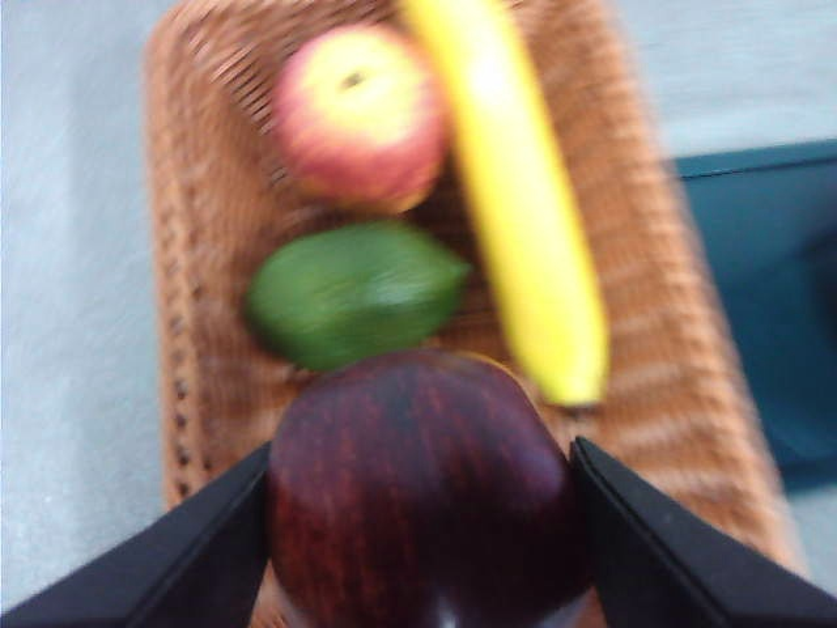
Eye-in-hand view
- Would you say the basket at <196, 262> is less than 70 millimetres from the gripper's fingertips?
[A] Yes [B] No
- [B] No
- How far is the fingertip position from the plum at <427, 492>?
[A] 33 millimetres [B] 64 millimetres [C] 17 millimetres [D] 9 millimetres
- [A] 33 millimetres
